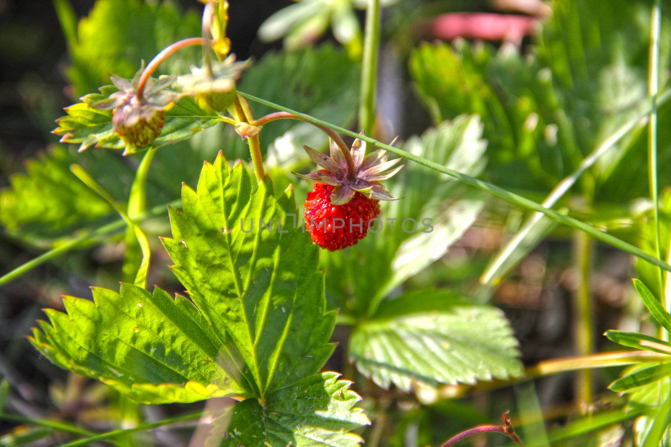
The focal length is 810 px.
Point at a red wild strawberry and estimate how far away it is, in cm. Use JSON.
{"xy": [346, 194], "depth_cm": 11.9}
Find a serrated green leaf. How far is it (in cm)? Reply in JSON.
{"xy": [224, 314], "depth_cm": 11.8}
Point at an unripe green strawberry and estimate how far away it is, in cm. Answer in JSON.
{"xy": [138, 109], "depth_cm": 10.9}
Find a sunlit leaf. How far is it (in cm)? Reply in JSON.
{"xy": [412, 218], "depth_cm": 15.3}
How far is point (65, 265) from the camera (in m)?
0.19
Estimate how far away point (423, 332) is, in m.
0.14
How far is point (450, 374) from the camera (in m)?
0.13
